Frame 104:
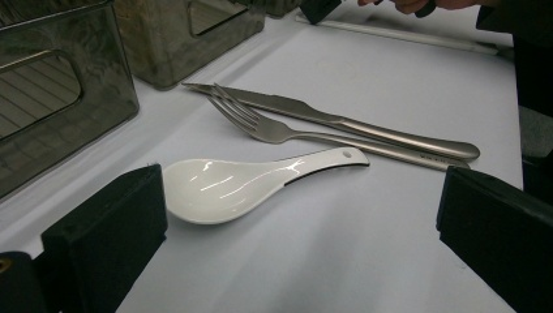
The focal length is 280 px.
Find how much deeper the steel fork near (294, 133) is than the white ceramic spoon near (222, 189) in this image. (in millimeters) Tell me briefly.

That's about 38 mm.

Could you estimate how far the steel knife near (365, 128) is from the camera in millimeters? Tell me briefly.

211 mm or so.

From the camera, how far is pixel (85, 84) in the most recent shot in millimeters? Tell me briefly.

155 mm from the camera.

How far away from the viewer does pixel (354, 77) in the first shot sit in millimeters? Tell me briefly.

Approximately 265 mm.

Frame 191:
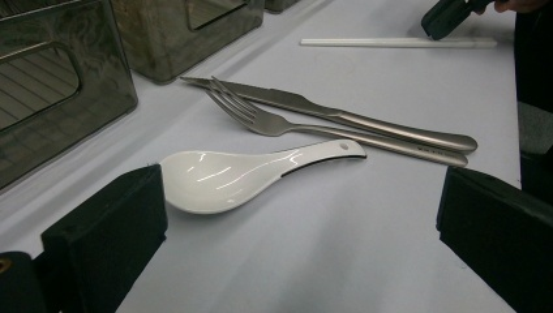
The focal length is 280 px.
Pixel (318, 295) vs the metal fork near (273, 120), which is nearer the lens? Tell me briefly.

Should be pixel (318, 295).

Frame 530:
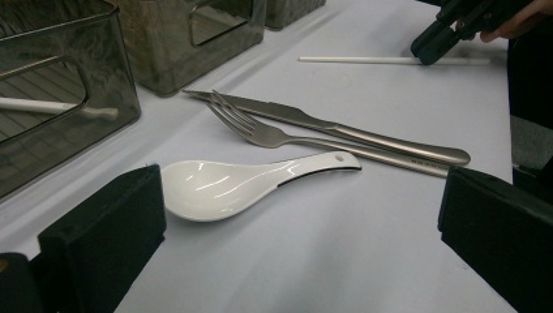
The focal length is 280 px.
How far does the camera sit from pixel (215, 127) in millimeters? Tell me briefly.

It's 212 mm away.

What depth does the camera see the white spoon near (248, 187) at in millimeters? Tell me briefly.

Roughly 173 mm from the viewpoint.

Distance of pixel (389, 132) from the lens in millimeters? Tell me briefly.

Looks like 233 mm.

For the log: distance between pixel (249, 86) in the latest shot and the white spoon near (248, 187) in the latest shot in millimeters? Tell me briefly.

The distance is about 115 mm.

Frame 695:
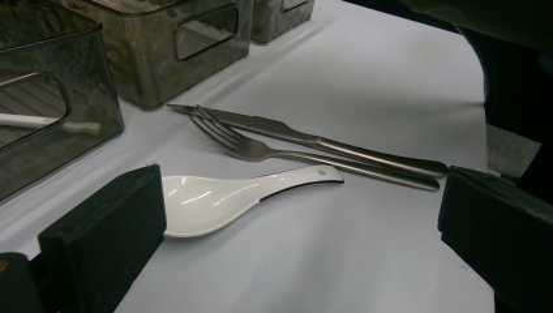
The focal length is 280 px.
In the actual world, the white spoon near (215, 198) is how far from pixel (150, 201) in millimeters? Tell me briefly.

96 mm or so.

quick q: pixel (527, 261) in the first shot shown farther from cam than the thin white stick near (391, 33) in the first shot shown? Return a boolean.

False

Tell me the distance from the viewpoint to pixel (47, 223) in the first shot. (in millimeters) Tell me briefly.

About 142 mm from the camera.

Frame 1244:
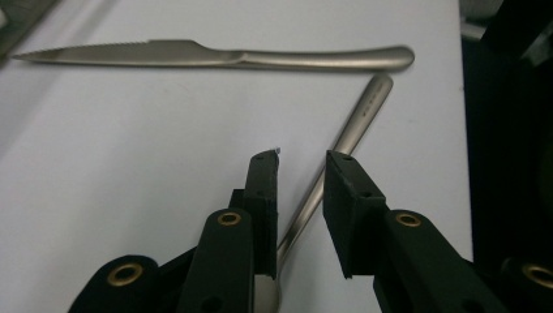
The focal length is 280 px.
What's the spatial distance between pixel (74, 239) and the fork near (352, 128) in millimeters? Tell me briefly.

The distance is about 142 mm.

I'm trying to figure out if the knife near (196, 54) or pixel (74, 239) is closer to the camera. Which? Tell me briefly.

It looks like pixel (74, 239) is nearer.

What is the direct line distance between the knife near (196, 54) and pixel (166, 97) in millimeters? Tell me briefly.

Around 33 mm.

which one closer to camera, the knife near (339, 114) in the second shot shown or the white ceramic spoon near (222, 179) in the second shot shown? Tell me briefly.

That's the white ceramic spoon.

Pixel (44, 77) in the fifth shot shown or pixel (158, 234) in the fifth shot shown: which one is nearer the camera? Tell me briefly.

Pixel (158, 234) in the fifth shot shown is in front.

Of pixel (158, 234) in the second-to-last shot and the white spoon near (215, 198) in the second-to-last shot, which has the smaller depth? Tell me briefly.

Should be pixel (158, 234) in the second-to-last shot.

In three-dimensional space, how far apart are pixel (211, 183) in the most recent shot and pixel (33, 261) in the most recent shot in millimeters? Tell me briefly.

Best guess: 79 mm.

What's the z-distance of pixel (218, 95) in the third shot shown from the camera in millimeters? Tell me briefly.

Pixel (218, 95) in the third shot shown sits about 231 mm away.

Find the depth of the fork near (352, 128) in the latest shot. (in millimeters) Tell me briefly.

153 mm.

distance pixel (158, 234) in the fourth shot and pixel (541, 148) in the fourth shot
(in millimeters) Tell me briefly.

roughly 541 mm

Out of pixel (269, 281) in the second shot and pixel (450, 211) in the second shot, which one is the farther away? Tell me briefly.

Pixel (269, 281) in the second shot sits farther back.

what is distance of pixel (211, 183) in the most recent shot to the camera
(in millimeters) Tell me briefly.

Somewhere near 136 mm.

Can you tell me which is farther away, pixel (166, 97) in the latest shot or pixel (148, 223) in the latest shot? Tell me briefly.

That would be pixel (166, 97) in the latest shot.

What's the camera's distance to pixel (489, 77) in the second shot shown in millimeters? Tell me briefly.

That's 291 mm.

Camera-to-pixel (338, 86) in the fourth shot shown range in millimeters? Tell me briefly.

It's 303 mm away.

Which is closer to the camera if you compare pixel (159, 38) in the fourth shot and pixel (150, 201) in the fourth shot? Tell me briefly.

Pixel (150, 201) in the fourth shot, I think.

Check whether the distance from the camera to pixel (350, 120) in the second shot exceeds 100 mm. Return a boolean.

True

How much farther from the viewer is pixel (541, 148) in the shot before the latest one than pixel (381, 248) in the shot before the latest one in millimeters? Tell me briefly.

Pixel (541, 148) in the shot before the latest one sits 244 mm further back.

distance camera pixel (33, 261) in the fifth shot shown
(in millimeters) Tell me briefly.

Roughly 116 mm from the viewpoint.

